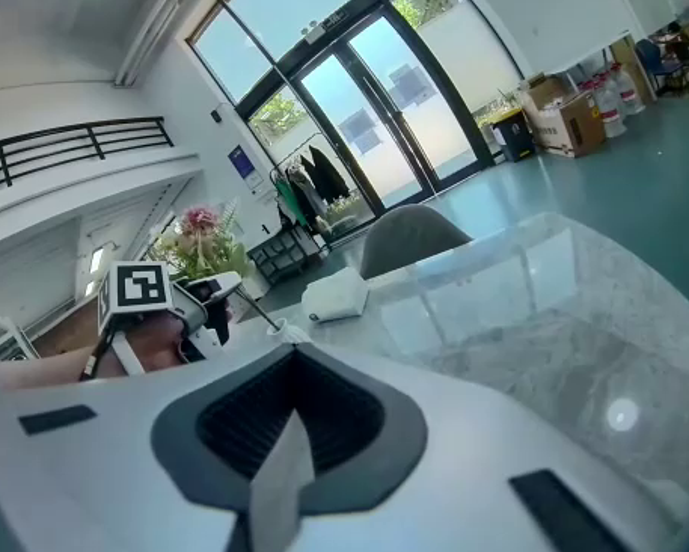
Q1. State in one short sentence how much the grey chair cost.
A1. I can't tell the chair's cost from the photo.

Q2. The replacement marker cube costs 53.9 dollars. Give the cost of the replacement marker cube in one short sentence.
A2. The replacement marker cube costs 53.9 dollars.

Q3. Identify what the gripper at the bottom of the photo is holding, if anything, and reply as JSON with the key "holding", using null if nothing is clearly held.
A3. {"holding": null}

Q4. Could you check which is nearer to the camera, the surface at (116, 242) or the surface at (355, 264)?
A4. The surface at (355, 264)

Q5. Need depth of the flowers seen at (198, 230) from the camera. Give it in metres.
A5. Around 0.30 m

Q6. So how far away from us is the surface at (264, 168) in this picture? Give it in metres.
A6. Around 2.89 m

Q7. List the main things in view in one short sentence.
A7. In view are a shiny table, a chair, flowers, a hand-worn device with a black-and-white marker cube, hanging clothes, glass doors, a cardboard box and large bottles.

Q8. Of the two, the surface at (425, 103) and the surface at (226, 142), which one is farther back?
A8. The surface at (226, 142)

